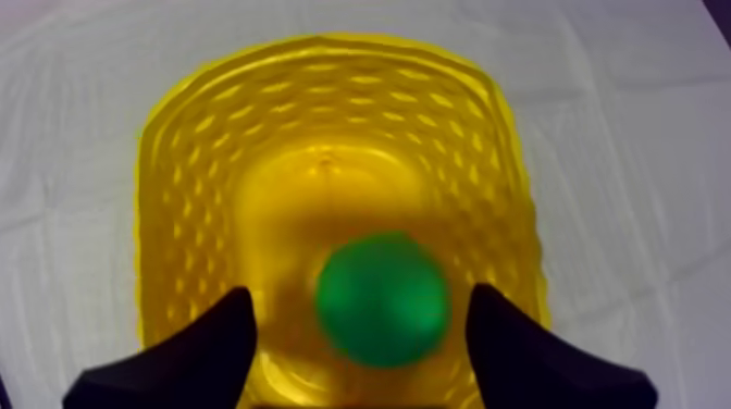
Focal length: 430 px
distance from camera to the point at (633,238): 11.5 inches.
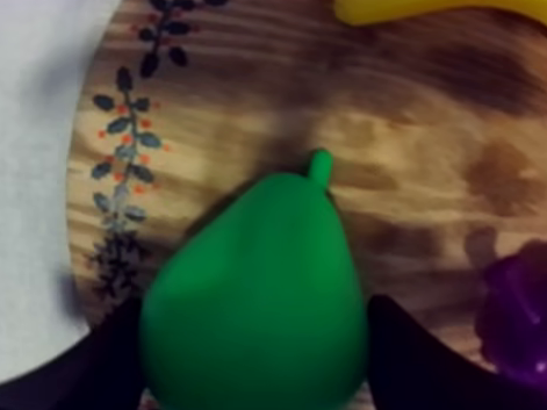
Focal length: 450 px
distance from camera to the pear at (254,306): 4.1 inches.
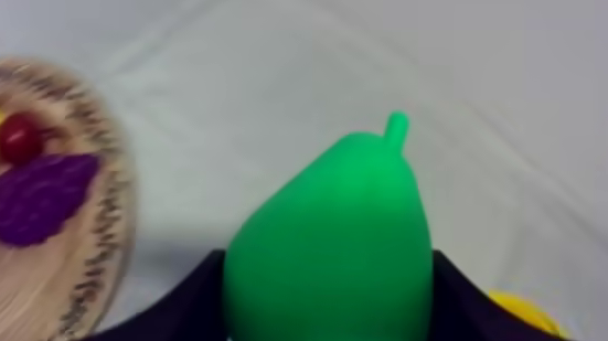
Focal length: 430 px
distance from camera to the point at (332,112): 16.9 inches.
